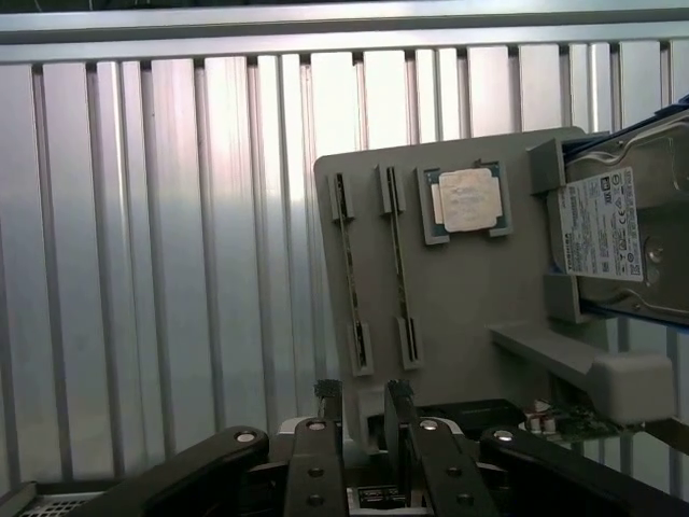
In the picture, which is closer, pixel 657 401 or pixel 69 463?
pixel 657 401

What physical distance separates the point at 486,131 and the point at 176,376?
0.992ft

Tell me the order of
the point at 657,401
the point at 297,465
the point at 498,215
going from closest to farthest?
the point at 297,465 < the point at 657,401 < the point at 498,215

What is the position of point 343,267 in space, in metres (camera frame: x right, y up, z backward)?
(0.001, -0.003, -0.312)

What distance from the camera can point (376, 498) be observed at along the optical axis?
0.294 m

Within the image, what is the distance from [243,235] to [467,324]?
0.182 m

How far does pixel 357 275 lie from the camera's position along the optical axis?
315mm

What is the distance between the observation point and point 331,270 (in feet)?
1.030

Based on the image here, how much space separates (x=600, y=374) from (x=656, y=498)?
12.9 centimetres

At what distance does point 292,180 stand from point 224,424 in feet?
0.637

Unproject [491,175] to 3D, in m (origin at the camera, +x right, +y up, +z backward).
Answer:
(0.107, 0.064, -0.305)

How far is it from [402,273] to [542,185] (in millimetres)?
118

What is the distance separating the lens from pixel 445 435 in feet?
0.331

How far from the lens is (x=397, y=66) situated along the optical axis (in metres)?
0.324

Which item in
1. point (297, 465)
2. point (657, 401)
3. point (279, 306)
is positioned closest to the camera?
point (297, 465)

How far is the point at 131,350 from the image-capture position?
32.2 centimetres

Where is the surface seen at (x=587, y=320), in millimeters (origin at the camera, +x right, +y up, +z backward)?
(165, -38, -284)

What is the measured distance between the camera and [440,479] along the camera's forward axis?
0.082 metres

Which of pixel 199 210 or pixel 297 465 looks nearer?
pixel 297 465

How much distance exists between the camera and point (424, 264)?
12.43 inches

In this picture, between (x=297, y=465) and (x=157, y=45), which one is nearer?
(x=297, y=465)

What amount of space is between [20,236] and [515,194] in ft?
1.235

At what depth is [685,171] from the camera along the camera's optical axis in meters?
0.189
